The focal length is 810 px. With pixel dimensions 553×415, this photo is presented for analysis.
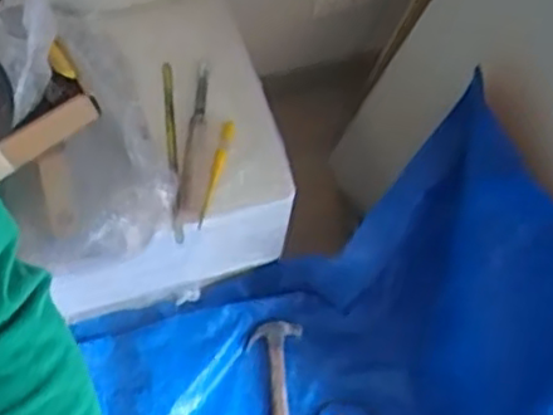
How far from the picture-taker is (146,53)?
1.291m

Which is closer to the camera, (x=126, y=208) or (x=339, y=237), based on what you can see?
(x=126, y=208)

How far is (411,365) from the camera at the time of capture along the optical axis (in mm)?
1535

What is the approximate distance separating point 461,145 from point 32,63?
65.2 centimetres

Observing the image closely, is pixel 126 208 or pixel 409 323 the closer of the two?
pixel 126 208

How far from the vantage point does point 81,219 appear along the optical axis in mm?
1070

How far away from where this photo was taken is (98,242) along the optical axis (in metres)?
1.070

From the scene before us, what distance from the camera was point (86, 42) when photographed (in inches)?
49.18

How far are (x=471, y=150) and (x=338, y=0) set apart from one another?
410 millimetres

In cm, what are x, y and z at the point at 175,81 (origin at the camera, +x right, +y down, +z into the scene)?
(-16.2, -20.1, 127.8)

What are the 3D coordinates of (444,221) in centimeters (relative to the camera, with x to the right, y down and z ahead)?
(27.1, 2.3, 134.8)

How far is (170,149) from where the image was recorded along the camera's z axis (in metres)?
1.231

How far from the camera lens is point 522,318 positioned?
1.321 meters

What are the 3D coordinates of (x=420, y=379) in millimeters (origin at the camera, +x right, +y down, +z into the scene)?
(263, 316, 1523)

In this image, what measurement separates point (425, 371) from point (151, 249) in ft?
1.940

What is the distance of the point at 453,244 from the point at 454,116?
229 millimetres

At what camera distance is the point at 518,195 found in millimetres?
1212

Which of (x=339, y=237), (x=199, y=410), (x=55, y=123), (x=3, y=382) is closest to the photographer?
(x=3, y=382)

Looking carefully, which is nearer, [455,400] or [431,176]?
[431,176]

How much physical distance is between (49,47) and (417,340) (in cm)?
88.1

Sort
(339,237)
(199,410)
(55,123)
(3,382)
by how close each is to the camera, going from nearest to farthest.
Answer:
(3,382) → (55,123) → (199,410) → (339,237)

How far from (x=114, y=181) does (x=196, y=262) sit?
0.867ft

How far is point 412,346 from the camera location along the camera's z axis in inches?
60.01
